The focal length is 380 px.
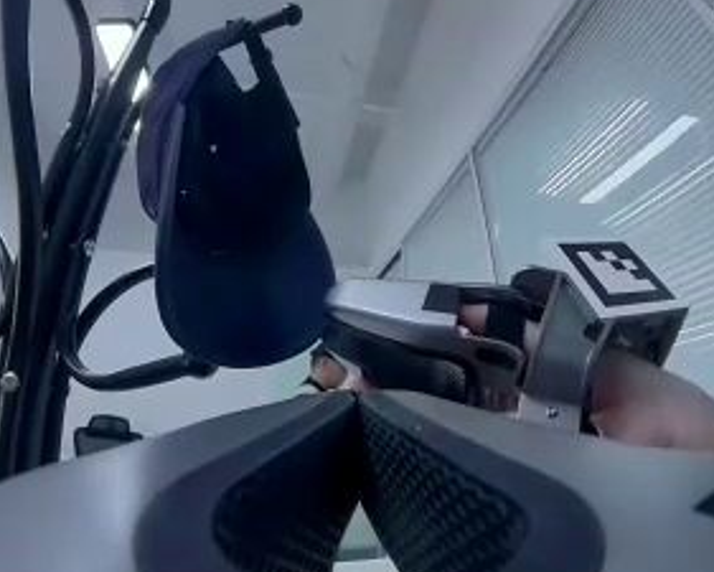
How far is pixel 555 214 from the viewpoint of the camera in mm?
1251

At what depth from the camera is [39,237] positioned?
0.622 ft

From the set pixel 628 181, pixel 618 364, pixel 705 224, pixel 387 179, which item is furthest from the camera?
pixel 387 179

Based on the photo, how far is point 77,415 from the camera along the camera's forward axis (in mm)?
2867

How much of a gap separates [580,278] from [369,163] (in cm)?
349.6

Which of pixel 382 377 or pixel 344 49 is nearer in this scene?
pixel 382 377

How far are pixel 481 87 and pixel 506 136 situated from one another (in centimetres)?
34.5

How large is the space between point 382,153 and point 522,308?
3.213 metres

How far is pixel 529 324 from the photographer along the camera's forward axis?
0.202m

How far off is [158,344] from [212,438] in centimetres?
358.0

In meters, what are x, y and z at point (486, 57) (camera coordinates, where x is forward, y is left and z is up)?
(1.535, -0.622, 1.055)

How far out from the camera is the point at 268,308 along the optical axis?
232 mm

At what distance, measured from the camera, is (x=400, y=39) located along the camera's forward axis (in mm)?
2248

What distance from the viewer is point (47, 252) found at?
0.687 ft

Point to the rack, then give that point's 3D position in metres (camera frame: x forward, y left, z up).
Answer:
[31, 217], at (0.180, 0.187, 0.031)

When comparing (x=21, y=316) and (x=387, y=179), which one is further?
(x=387, y=179)

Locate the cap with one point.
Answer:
[229,217]

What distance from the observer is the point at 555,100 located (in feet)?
3.816

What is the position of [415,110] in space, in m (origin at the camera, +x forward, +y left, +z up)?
(2.448, -0.412, 1.207)
